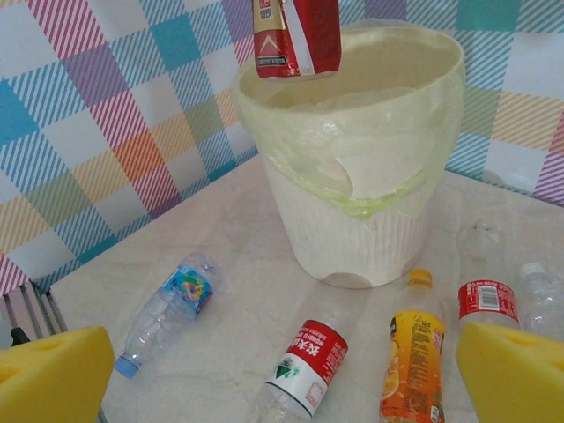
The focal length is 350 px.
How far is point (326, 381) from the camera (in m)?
0.389
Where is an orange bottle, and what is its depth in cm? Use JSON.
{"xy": [412, 359], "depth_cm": 36.9}
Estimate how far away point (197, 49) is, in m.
0.739
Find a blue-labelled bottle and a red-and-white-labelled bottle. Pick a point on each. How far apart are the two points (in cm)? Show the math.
Blue-labelled bottle: at (172, 305), depth ≈ 49.5 cm
Red-and-white-labelled bottle: at (308, 369), depth ≈ 38.3 cm
Gap across the image ≈ 19.0 cm
Depth gap = 49.5 - 38.3 = 11.2 cm
Distance = sqrt(gap across the image^2 + depth gap^2) = sqrt(19.0^2 + 11.2^2) = 22.1 cm
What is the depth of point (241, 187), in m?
0.785
